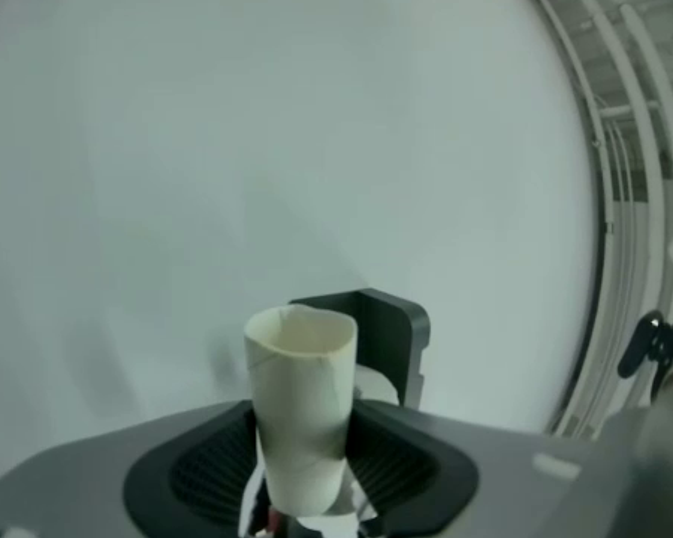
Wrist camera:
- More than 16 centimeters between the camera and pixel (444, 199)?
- Yep.
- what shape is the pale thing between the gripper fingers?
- it's a hollow cylinder, open at the top.
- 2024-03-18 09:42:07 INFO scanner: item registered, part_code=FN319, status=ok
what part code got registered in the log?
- it's FN319
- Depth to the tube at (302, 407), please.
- 7.8 centimeters.
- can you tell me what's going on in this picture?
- a gripper with two black fingers is holding up a pale, hollow cylinder in front of a plain whitish surface, with some pipes or rails off to the right.
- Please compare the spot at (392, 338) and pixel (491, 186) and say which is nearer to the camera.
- The spot at (392, 338).
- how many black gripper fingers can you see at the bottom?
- there are two.
